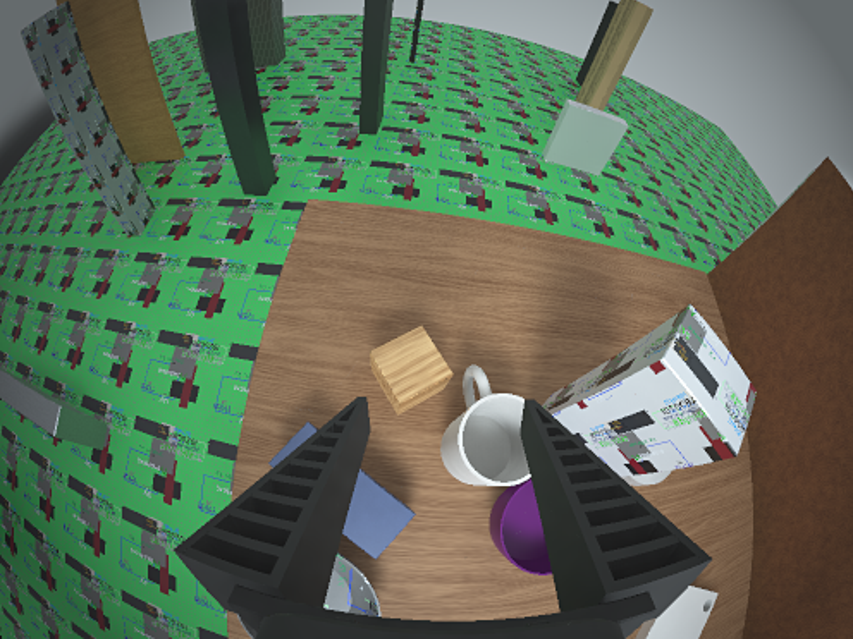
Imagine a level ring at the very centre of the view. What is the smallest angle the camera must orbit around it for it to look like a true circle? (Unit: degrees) 27°
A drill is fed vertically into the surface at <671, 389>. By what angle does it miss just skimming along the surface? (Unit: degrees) 0°
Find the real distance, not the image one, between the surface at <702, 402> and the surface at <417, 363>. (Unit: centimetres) 22.6 centimeters
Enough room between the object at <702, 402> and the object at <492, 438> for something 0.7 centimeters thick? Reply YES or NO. YES
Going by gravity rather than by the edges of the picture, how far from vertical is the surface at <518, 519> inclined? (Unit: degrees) 90°
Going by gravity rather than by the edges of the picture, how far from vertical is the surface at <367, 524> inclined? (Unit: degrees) 90°
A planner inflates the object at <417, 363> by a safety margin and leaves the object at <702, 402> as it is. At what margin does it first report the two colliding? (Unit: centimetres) 9.2 centimeters
